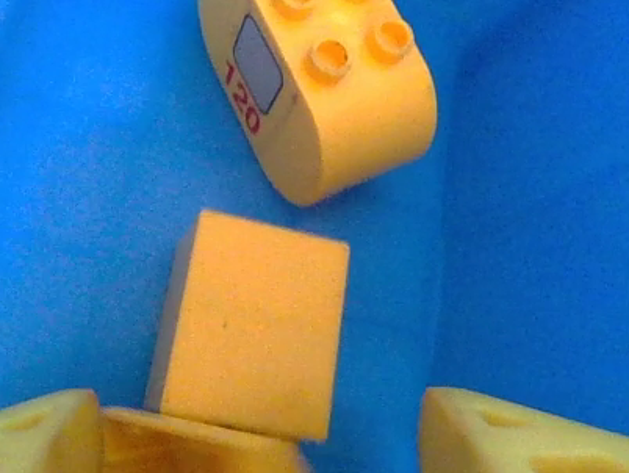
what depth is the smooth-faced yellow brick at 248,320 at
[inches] 4.6 inches.
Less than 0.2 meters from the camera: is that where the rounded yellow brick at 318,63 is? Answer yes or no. Yes.
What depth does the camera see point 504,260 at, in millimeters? 147 millimeters.
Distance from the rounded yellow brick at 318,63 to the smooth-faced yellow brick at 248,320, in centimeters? 5.4 centimeters.
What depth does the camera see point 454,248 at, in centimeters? 16.5 centimeters.
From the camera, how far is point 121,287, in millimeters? 140 millimeters.
